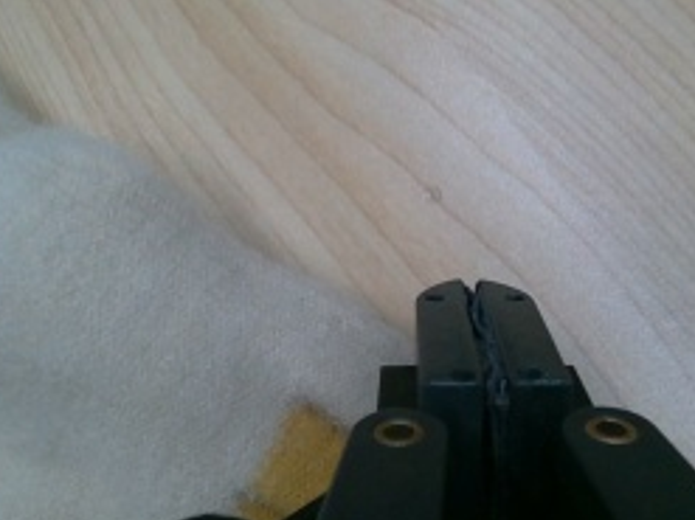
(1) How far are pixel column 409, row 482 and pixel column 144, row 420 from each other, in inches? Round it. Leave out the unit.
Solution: 2
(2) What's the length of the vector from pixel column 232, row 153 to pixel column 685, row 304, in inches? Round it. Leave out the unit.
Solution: 4
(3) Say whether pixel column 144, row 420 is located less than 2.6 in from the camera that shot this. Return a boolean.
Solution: false
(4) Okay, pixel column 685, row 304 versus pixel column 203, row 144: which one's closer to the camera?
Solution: pixel column 685, row 304
